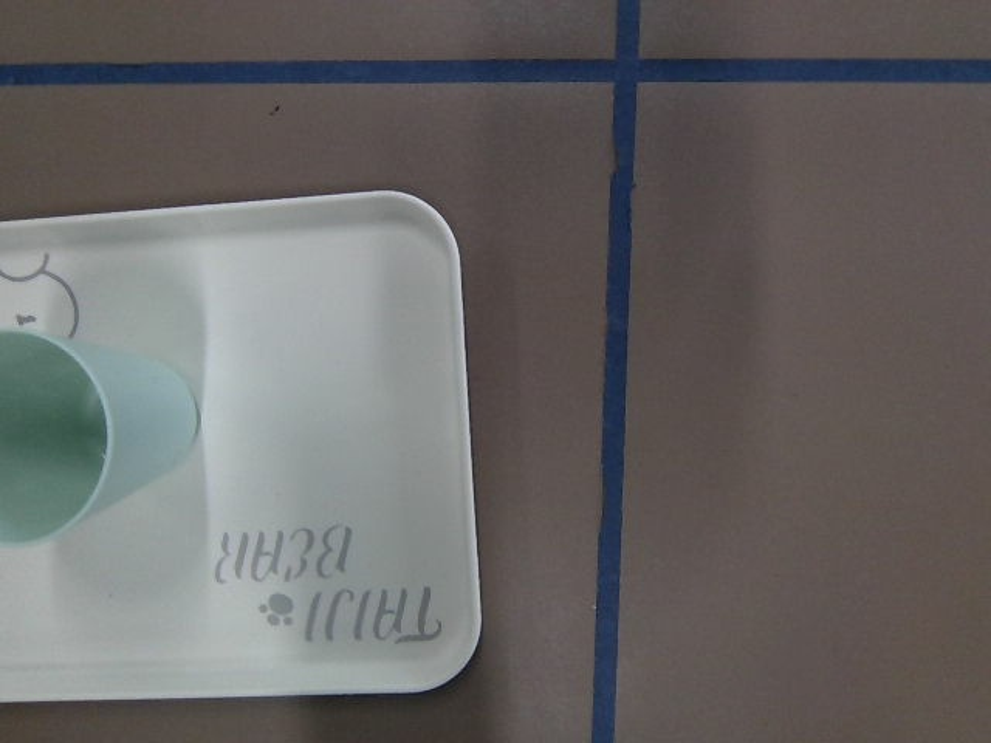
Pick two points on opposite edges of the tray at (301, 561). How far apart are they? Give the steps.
True size: about 22.3 cm
Edges: (229, 205), (241, 694)
Size in the image = sqrt((241 - 229)^2 + (694 - 205)^2) = 489 px
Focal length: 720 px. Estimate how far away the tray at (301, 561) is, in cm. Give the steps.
Depth = focal length * true size / size in the image = 720 * 22.3 / 489 = 32.8 cm
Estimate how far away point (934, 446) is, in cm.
31.2
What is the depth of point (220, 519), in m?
0.332
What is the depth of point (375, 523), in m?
0.326
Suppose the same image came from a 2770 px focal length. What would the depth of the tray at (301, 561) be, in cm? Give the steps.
Depth = focal length * true size / size in the image = 2770 * 22.3 / 489 = 126.3 cm
